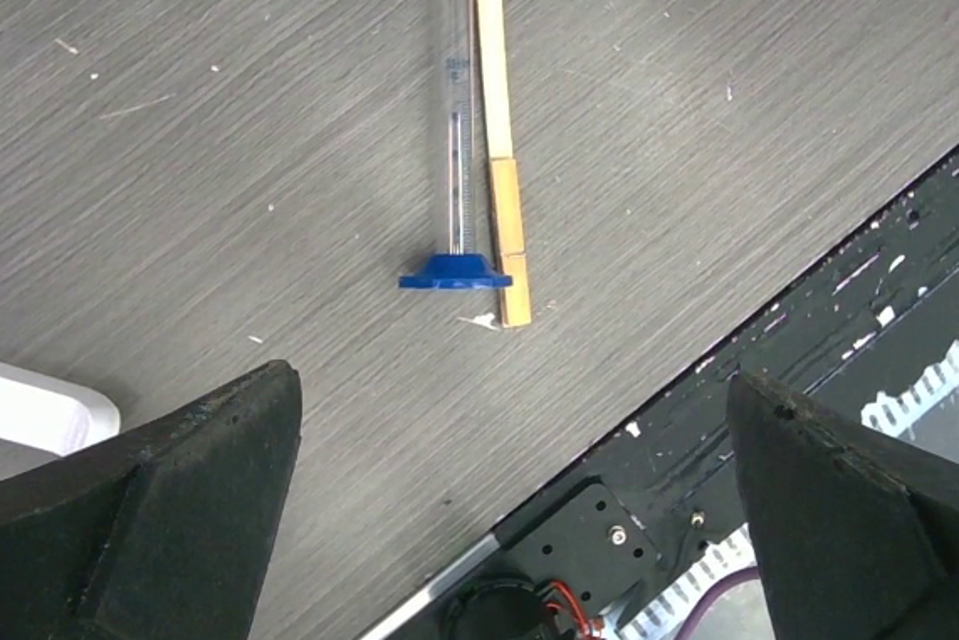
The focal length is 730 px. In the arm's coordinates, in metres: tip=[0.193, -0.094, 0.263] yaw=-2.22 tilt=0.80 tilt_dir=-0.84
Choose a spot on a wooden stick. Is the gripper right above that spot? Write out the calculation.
Wooden stick: pixel (516, 316)
Going straight down, the gripper lands at: (437, 287)
Offset right in the picture ≈ 0.045 m
Offset up in the picture ≈ -0.020 m
Picture right, in the arm's axes = (cos(yaw), sin(yaw)) = (cos(-2.22), sin(-2.22)) = (-0.605, -0.797)
Picture up, in the arm's axes = (-sin(yaw), cos(yaw)) = (0.797, -0.605)
Move = offset right × picture right + offset up × picture up = 0.045 × (-0.605, -0.797) + (-0.020) × (0.797, -0.605) = (-0.043, -0.024) m
Target = tip + move = (0.193, -0.094) + (-0.043, -0.024) = (0.150, -0.118) m
Length of the move = √((-0.043)² + (-0.024)²) = 0.049 m
Lined up (within 0.02 m)? 0.049 ≥ 0.02, so no
